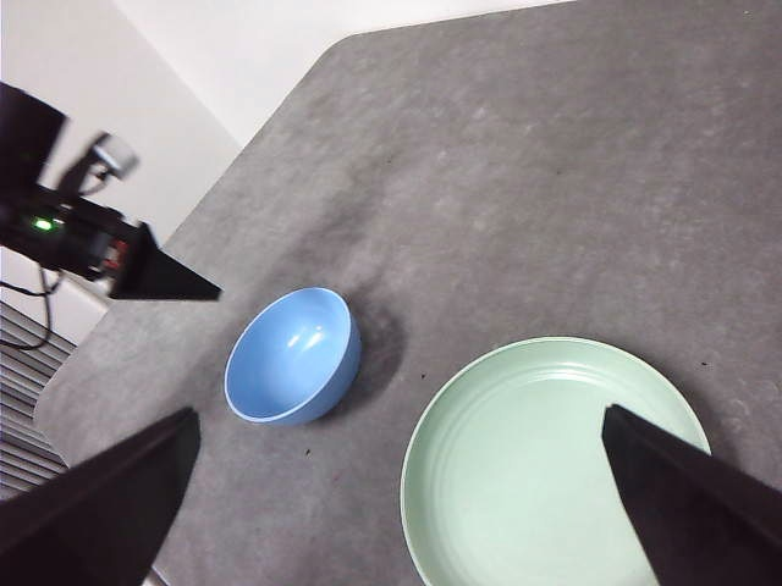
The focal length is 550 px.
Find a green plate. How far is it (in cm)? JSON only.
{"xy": [511, 501], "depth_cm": 37.2}
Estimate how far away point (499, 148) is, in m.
0.593
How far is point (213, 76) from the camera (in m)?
1.302
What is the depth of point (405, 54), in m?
0.822
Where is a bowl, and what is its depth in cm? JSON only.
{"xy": [291, 366], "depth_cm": 53.6}
